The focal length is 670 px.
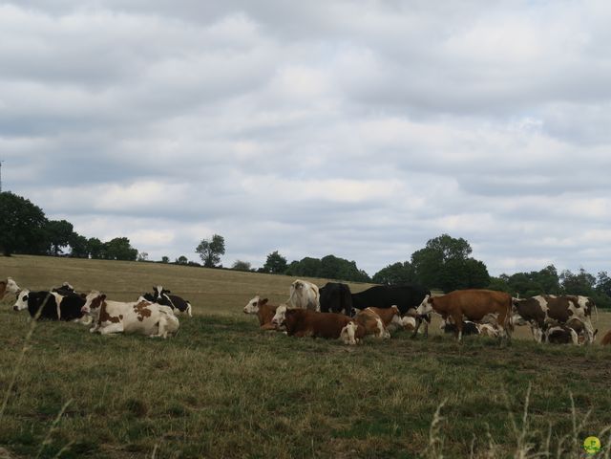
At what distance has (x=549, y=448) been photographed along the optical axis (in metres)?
7.34

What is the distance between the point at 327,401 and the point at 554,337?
16065 mm

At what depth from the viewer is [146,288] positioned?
53.0 m

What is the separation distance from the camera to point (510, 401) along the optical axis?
9633 millimetres

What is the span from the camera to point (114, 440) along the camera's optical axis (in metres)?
7.27

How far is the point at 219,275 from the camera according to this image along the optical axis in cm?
7744

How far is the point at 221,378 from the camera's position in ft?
35.1

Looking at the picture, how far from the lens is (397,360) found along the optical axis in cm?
1409

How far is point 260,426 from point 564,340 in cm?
1774

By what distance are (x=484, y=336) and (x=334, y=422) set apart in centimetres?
1359

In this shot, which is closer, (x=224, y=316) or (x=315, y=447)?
(x=315, y=447)

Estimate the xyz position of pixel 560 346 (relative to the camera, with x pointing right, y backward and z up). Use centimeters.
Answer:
(679, -1795, -311)

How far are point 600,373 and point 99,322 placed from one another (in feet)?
38.2

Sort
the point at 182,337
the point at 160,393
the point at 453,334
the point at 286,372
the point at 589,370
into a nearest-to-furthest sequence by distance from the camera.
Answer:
the point at 160,393
the point at 286,372
the point at 589,370
the point at 182,337
the point at 453,334

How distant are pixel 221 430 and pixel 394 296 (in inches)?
666

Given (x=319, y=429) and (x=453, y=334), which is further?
(x=453, y=334)

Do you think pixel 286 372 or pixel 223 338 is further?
pixel 223 338

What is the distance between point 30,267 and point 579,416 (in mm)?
59467

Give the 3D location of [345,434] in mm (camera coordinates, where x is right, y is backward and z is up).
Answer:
(452, -7699, -2336)

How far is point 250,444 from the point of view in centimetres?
716

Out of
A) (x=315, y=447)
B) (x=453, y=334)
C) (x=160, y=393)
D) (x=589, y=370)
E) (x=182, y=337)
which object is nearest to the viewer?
(x=315, y=447)

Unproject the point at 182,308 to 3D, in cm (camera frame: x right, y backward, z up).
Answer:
(-478, -2630, -307)

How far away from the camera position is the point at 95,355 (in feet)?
41.7
